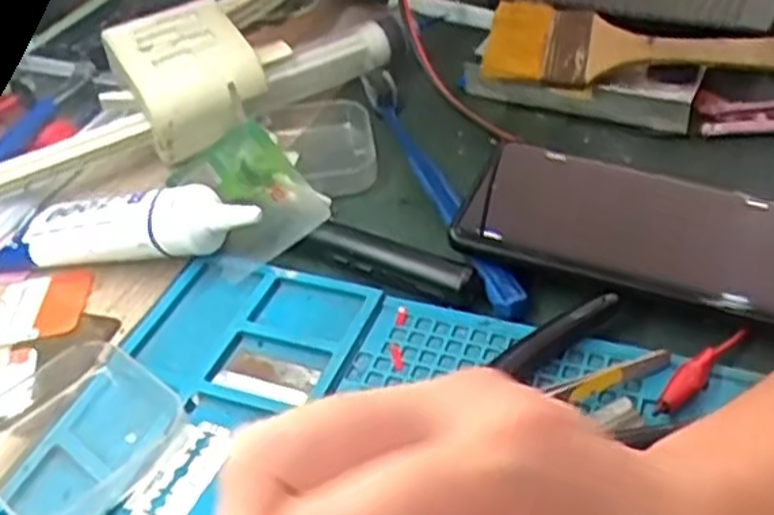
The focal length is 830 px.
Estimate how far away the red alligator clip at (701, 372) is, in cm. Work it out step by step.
Opposite edges: (655, 410), (746, 327)
Physical size ~ 4.6 cm
Apparent size = sqrt((746 - 655)**2 + (410 - 327)**2) = 123 px
Depth = focal length * physical size / apparent size = 830 * 4.6 / 123 = 31.0 cm
